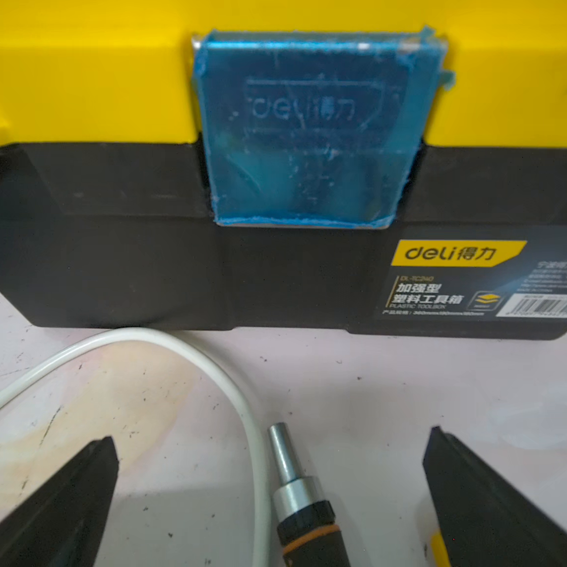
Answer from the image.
the screwdriver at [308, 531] forward distance from tips along the approach axis: 11 millimetres
lateral correction for the screwdriver: Right 16 millimetres
Image-frame vertical shift to point the jaws at the screwdriver: Down
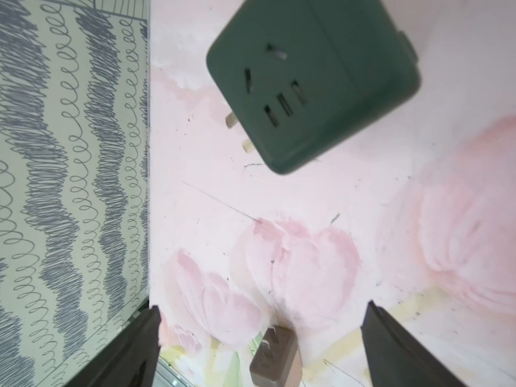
the dark green socket cube forward distance from tips along the approach axis: 20 millimetres
lateral correction for the dark green socket cube: Right 15 millimetres
Image-frame vertical shift to point the jaws at the dark green socket cube: Up
